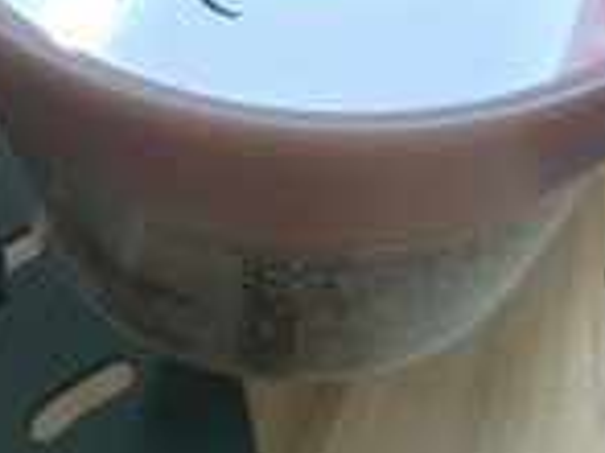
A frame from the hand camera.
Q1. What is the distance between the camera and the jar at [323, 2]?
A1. Roughly 2.6 inches

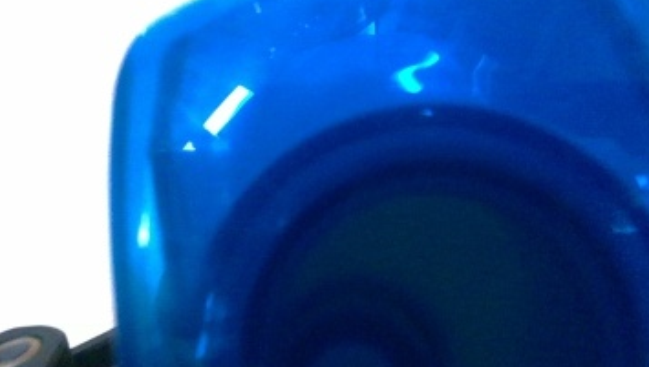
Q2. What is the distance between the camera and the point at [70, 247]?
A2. Roughly 7.7 inches

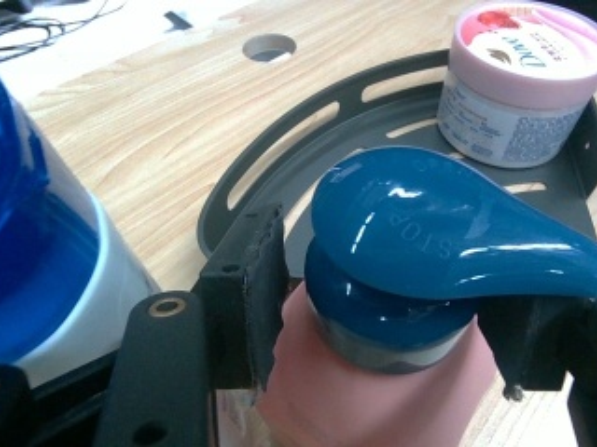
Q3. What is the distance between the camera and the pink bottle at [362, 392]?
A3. Roughly 4.1 inches

